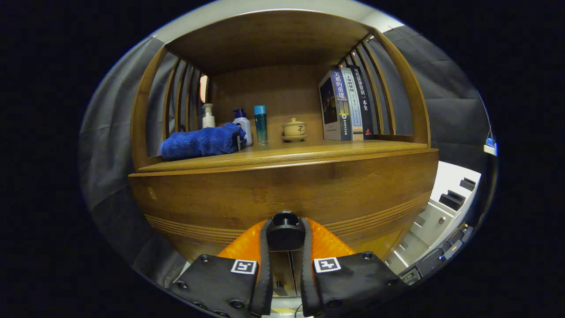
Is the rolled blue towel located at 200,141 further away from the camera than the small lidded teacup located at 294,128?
no
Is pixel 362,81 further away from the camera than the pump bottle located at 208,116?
no
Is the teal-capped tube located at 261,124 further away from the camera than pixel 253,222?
yes
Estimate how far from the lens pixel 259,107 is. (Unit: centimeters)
approximately 41.7 centimeters
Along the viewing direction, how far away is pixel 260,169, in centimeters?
approximately 15.2 centimeters
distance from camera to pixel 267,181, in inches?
approximately 6.0 inches
